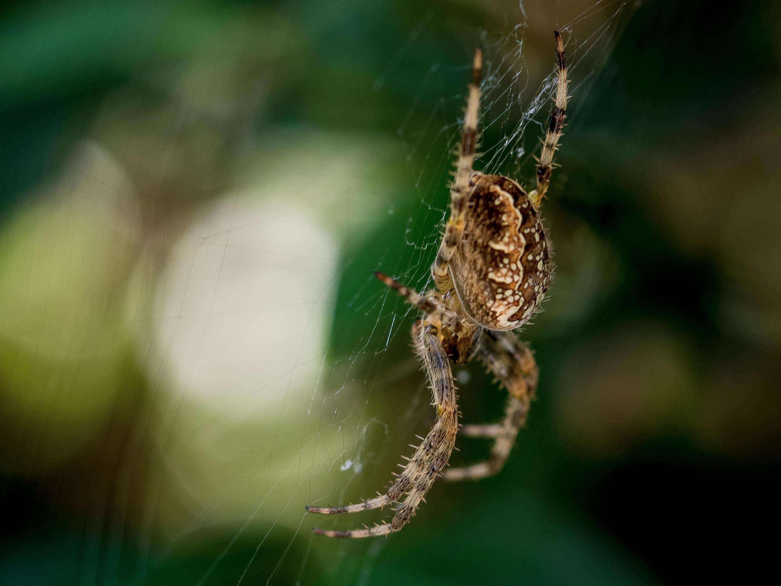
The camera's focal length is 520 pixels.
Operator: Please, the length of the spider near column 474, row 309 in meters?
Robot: 0.030 meters.
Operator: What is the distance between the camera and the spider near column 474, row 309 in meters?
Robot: 0.030 meters.
